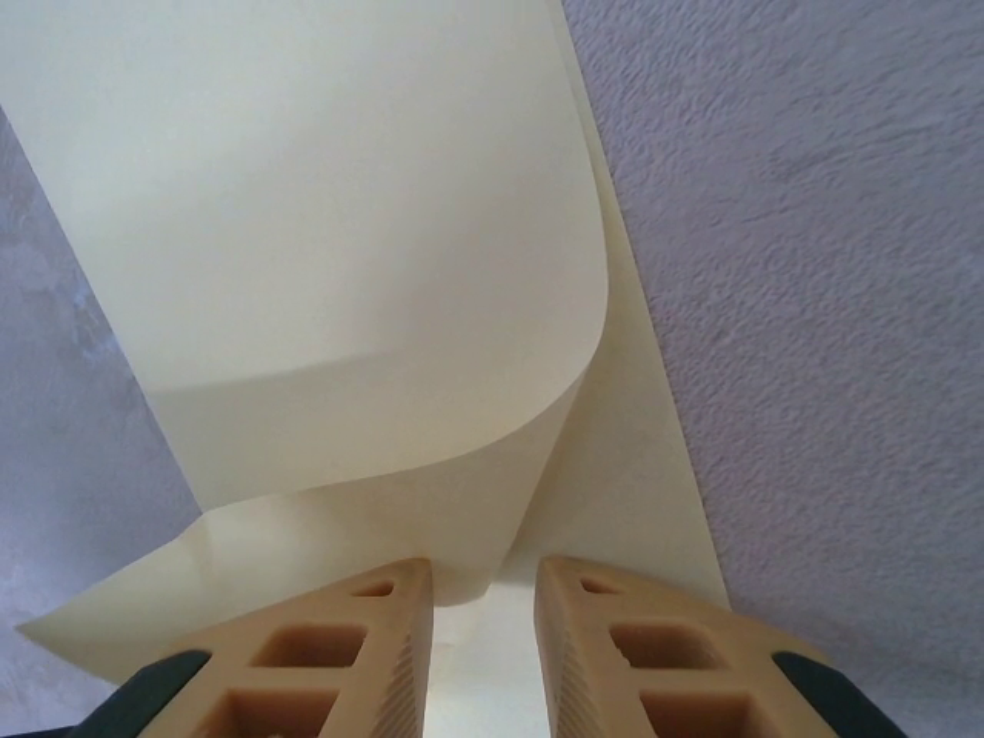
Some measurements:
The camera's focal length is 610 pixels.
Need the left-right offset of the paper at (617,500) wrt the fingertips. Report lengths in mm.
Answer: Right by 17 millimeters
